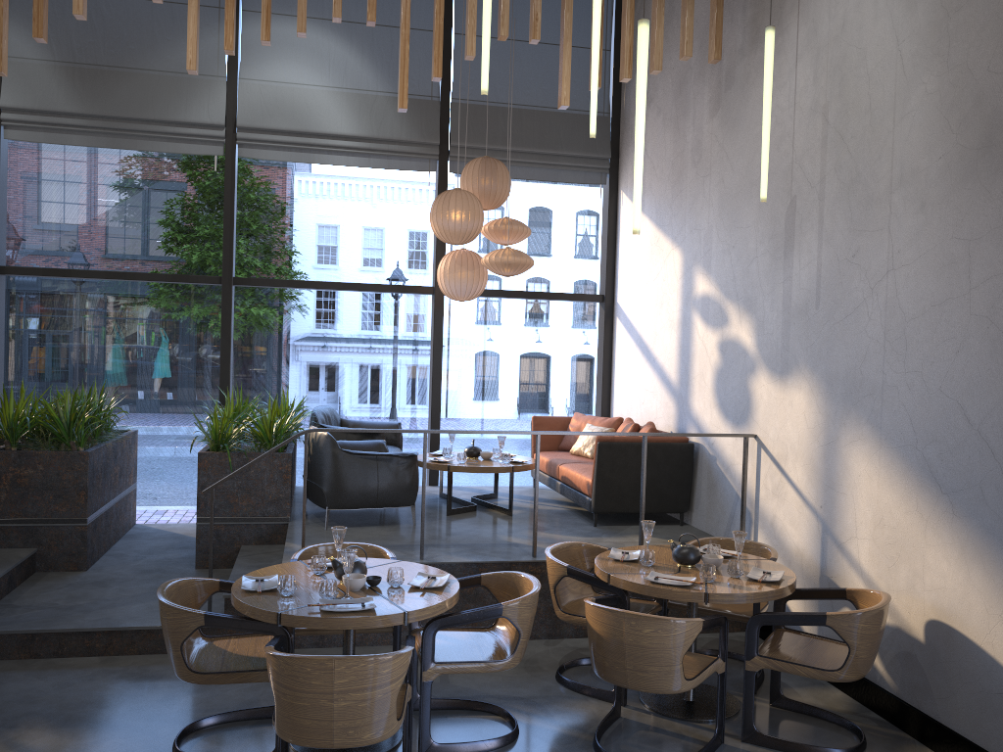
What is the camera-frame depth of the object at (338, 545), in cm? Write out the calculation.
Edges: (343, 525), (336, 559)
Real size across the line of sight: about 18.0 cm
Size in the image = sqrt((343 - 336)^2 + (559 - 525)^2) = 35 px
Focal length: about 870 px
Distance from the camera = focal length * real size / size in the image = 870 * 18.0 / 35 = 447.4 cm
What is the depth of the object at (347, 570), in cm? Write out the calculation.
Edges: (354, 548), (346, 596)
Real size across the line of sight: about 22.8 cm
Size in the image = sqrt((354 - 346)^2 + (596 - 548)^2) = 49 px
Distance from the camera = focal length * real size / size in the image = 870 * 22.8 / 49 = 404.8 cm
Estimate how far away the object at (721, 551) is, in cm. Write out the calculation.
Edges: (698, 548), (738, 553)
Real size across the line of sight: about 24.0 cm
Size in the image = sqrt((738 - 698)^2 + (553 - 548)^2) = 40 px
Distance from the camera = focal length * real size / size in the image = 870 * 24.0 / 40 = 522.0 cm
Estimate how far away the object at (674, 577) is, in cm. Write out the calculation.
Edges: (645, 575), (696, 582)
Real size across the line of sight: about 26.3 cm
Size in the image = sqrt((696 - 645)^2 + (582 - 575)^2) = 51 px
Distance from the camera = focal length * real size / size in the image = 870 * 26.3 / 51 = 448.6 cm
